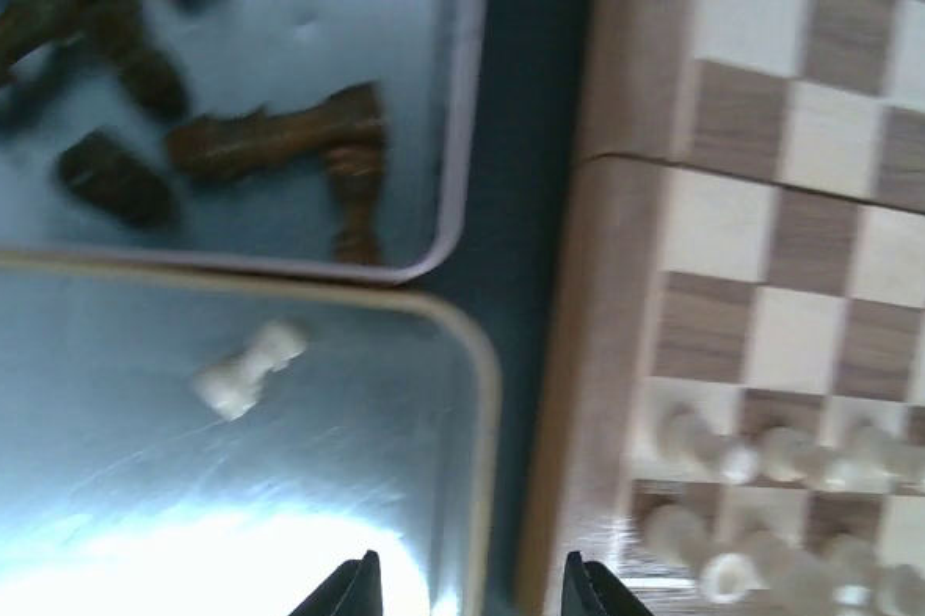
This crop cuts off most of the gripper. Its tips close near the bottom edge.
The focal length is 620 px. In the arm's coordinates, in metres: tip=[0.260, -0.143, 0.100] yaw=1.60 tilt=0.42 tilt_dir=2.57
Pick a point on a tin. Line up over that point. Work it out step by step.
Tin: pixel (483, 411)
Spot straight below the gripper: (402, 460)
Offset right in the picture: about 0.012 m
Offset up in the picture: about 0.023 m
Picture right, in the arm's axes = (cos(yaw), sin(yaw)) = (cos(1.60), sin(1.60)) = (-0.029, 1.000)
Picture up, in the arm's axes = (-sin(yaw), cos(yaw)) = (-1.000, -0.029)
Move = offset right * picture right + offset up * picture up = 0.012 * (-0.029, 1.000) + 0.023 * (-1.000, -0.029) = (-0.023, 0.011) m
Goal = tip + move = (0.260, -0.143) + (-0.023, 0.011) = (0.237, -0.132) m
Length of the move = sqrt((-0.023)^2 + 0.011^2) = 0.025 m
Lined up before the move (within 0.02 m)? 0.025 >= 0.02, so no
